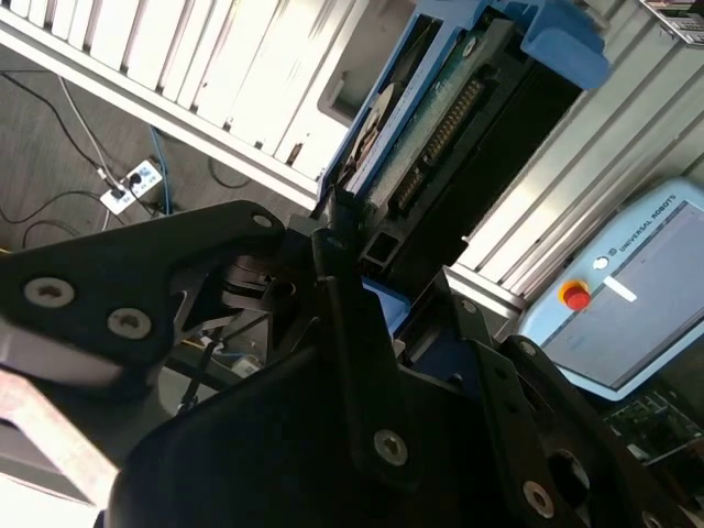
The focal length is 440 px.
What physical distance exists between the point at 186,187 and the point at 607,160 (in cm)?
125.6

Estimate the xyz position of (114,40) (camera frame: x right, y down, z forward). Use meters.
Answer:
(-0.244, -0.231, 0.449)

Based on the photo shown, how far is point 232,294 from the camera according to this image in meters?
0.11

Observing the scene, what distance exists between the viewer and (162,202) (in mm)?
1436

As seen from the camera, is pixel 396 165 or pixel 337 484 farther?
pixel 396 165

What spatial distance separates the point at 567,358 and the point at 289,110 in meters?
0.49

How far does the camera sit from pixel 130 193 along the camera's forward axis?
4.634ft

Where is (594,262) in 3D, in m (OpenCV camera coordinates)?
(0.296, 0.000, 0.525)

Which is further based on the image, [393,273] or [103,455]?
[393,273]

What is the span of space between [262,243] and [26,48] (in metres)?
0.52

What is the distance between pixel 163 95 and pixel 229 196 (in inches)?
38.79

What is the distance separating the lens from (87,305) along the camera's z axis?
0.07 meters

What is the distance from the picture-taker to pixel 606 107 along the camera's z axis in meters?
0.47

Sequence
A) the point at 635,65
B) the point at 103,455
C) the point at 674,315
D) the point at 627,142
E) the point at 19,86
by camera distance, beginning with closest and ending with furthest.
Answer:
1. the point at 103,455
2. the point at 635,65
3. the point at 627,142
4. the point at 674,315
5. the point at 19,86

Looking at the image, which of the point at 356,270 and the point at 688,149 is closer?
the point at 356,270

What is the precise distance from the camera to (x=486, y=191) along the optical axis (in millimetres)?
116

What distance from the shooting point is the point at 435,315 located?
0.13m

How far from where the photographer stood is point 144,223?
89 millimetres

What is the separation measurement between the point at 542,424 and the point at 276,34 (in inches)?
17.73

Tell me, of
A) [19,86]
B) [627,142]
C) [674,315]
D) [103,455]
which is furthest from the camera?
[19,86]

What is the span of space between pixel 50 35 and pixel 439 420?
1.820 feet

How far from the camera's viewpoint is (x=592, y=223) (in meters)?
0.54

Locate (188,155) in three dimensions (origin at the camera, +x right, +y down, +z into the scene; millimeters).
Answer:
(-509, -336, 1374)
